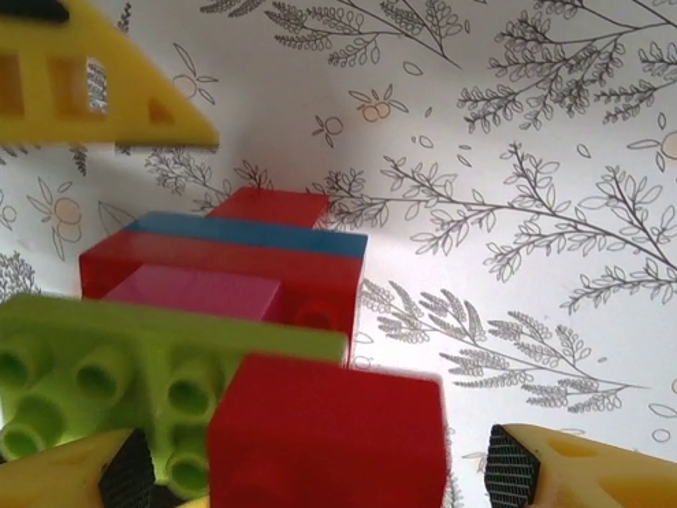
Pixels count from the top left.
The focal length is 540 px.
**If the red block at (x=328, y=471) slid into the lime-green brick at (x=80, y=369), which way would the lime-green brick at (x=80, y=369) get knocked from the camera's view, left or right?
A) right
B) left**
B

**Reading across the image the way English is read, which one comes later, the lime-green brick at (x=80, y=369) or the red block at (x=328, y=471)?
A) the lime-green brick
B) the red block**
B

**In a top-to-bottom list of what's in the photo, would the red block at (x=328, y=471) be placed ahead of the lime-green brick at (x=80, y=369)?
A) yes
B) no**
B

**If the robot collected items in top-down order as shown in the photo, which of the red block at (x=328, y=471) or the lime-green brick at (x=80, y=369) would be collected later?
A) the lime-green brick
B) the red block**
B

